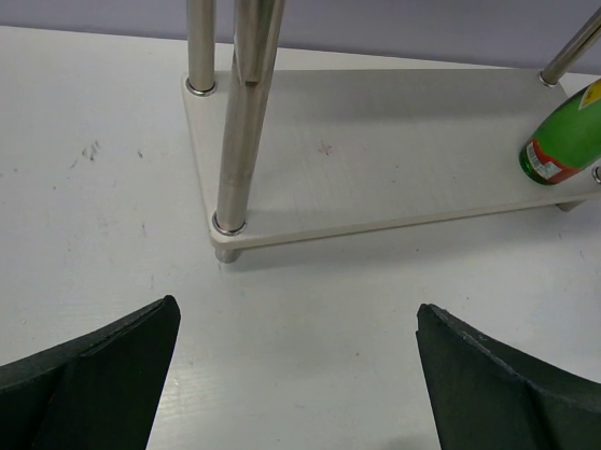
the dark green bottle depth value: 0.41 m.
the dark green bottle left or right of hand: Right.
